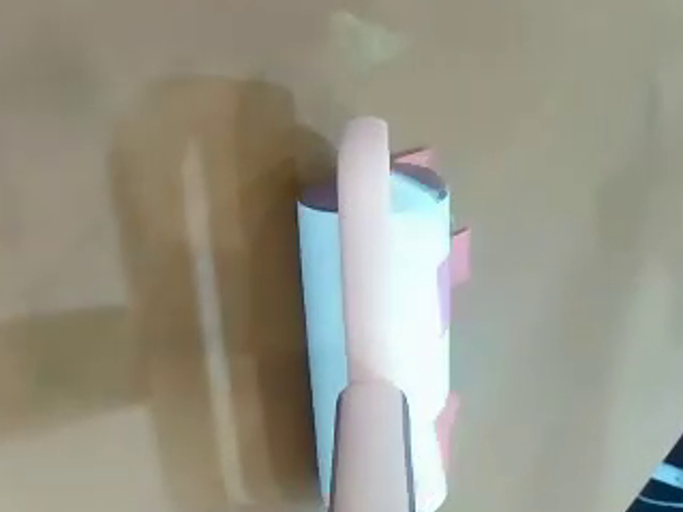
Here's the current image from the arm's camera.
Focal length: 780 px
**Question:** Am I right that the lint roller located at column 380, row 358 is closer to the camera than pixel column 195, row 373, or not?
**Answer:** yes

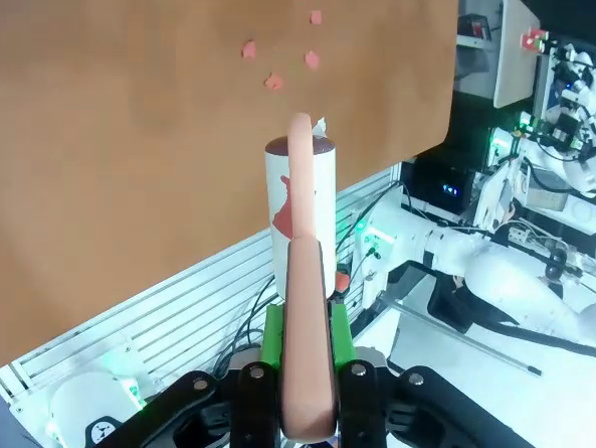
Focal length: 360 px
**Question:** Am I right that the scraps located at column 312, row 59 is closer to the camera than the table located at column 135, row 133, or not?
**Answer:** no

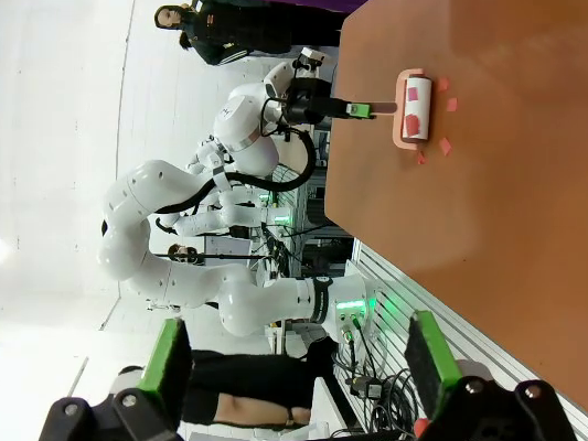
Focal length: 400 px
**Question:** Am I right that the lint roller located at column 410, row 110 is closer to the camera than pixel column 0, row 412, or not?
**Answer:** yes

